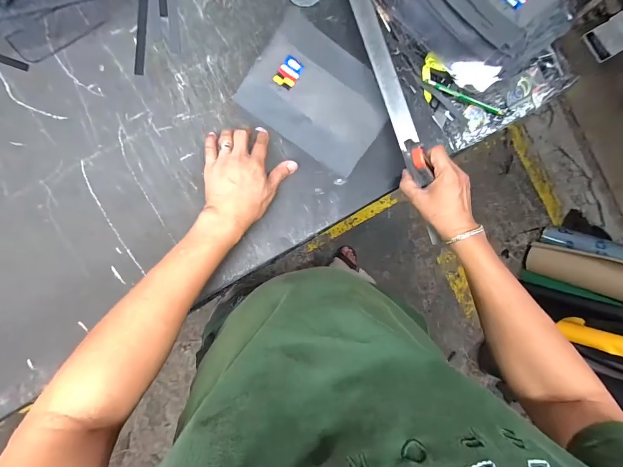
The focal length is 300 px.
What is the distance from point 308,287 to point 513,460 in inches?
8.07

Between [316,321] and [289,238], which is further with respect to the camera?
[289,238]

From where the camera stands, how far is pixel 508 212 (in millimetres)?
1580

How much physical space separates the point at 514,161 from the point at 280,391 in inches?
72.26

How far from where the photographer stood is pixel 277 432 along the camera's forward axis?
0.652 ft

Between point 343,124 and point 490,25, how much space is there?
0.29 metres

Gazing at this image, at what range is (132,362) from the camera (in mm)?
277

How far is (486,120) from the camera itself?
550 mm

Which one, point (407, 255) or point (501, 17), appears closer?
point (501, 17)

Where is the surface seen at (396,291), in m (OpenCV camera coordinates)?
(0.404, 0.275, 1.395)

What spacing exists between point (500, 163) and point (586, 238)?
1.744 feet

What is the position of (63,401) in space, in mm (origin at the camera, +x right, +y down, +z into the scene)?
(-201, 136, 245)

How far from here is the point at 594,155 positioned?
1456mm

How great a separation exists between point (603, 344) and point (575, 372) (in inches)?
54.05

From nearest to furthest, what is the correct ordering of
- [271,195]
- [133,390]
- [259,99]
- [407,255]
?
[133,390] < [271,195] < [259,99] < [407,255]

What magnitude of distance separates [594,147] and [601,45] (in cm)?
47.6

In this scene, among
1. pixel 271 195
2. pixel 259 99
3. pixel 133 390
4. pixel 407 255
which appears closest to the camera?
pixel 133 390

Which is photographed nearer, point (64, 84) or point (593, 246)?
point (64, 84)

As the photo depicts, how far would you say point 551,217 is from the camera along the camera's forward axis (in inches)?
62.07

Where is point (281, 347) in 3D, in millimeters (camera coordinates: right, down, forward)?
(-26, 100, 261)

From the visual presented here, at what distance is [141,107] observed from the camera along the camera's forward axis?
455 millimetres

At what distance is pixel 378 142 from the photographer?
478mm

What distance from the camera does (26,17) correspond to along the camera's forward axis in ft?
1.42
